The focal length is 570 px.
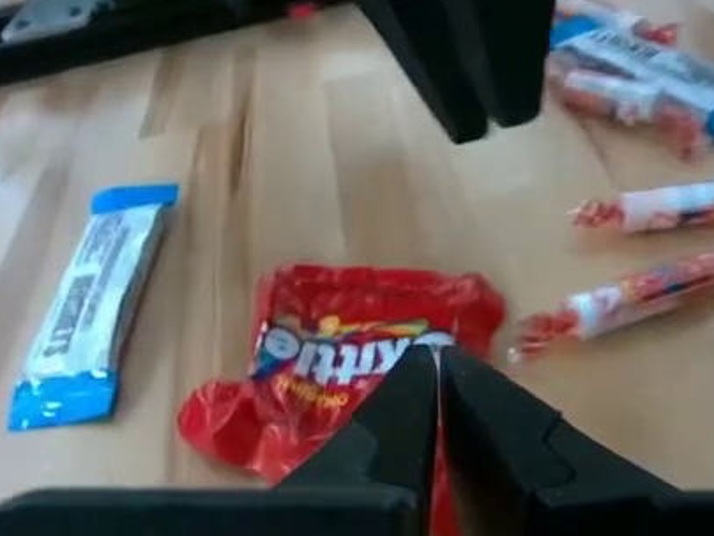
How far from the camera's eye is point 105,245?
200mm

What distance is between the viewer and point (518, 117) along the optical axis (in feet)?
0.443

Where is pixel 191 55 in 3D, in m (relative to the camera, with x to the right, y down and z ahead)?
(-0.091, -0.117, 0.319)

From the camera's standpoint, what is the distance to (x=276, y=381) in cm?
14.7

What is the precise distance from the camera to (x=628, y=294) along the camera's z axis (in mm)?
144

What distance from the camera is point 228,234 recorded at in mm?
207

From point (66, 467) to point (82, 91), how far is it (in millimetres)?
230

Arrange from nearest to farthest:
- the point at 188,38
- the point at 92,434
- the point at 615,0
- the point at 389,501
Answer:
the point at 389,501 → the point at 92,434 → the point at 615,0 → the point at 188,38

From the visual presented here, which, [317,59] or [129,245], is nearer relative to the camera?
[129,245]

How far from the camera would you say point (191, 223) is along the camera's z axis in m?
0.216

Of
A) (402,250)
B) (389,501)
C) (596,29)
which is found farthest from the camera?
(596,29)

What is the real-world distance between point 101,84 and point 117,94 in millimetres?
20

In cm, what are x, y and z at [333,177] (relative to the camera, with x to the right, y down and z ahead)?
(-0.9, -3.4, 21.9)

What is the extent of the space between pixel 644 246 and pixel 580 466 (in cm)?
12.2

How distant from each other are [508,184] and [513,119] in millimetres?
63

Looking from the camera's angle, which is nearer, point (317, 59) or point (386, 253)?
point (386, 253)

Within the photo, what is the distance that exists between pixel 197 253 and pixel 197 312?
1.10 inches

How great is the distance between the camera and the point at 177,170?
24.2 cm

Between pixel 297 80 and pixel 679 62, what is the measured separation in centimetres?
16.5

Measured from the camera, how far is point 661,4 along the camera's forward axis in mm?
261

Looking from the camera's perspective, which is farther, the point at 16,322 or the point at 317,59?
the point at 317,59

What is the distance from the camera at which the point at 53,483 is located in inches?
5.99

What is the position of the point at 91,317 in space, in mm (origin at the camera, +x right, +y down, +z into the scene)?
(-81, 15, 177)
